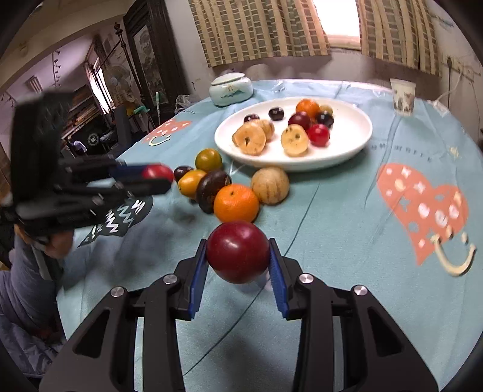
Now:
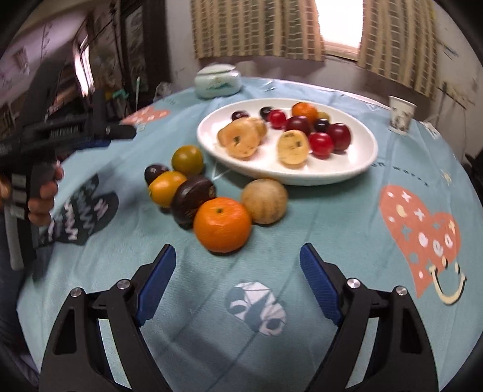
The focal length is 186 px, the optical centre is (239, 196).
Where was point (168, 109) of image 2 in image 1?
[189, 119]
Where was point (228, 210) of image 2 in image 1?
[238, 192]
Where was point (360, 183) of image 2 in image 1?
[359, 164]
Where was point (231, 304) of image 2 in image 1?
hidden
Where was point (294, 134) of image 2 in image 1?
[292, 128]
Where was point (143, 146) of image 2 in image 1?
[171, 153]
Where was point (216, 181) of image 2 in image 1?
[233, 175]
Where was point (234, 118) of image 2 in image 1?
[245, 121]
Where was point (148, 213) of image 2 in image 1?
[178, 205]
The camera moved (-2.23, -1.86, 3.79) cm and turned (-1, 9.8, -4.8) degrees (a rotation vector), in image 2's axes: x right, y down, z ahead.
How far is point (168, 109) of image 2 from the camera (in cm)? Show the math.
Match in image 1: (189, 119)
Lens distortion: too large to triangulate
Estimated depth ~ 41.4 cm
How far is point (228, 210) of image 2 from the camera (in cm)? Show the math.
Match in image 1: (238, 192)
Lens distortion: small
With the camera's turn undone = (238, 192) rotated by (1, -9.8, 4.8) degrees = (206, 187)
Parallax in y = 187 - 210 = -23 px
Pixels from centre = 187 - 196 = -9 px
Depth = (focal length * move down - pixels from centre * move ahead) / parallax = (186 * (-1.86) - (-9) * 3.79) / (-23) = (-345.96 - (-34.11)) / (-23) = -311.85 / (-23) = 13.6 cm
